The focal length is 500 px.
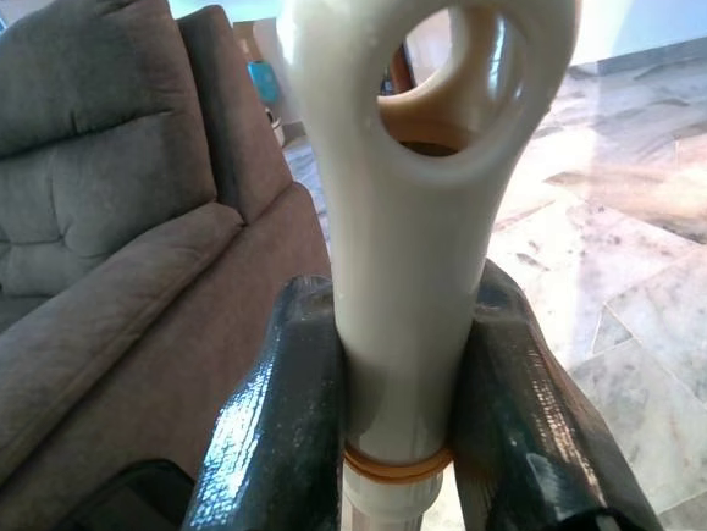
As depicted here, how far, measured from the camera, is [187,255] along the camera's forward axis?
2.741 ft

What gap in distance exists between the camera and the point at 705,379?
3.015 feet

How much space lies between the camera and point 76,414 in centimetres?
66.5

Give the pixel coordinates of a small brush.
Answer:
(412, 223)

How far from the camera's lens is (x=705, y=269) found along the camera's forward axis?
1.15 meters

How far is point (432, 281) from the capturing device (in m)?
0.07

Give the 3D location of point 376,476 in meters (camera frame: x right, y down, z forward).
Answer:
(0.004, 0.037, 0.087)

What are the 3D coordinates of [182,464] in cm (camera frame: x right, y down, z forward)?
(-28.2, 32.8, 81.4)

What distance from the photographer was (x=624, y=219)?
1.40m

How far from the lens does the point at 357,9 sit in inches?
3.00

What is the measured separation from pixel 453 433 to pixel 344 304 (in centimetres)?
2.7

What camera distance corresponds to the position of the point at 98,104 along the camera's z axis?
85.8 cm

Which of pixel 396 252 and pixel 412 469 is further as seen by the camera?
pixel 412 469

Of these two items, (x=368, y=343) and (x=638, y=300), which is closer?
(x=368, y=343)

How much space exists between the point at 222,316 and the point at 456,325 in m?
0.85

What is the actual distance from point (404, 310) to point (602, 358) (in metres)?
1.11

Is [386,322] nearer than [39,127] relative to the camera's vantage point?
Yes

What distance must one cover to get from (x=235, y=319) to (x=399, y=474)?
0.85 metres
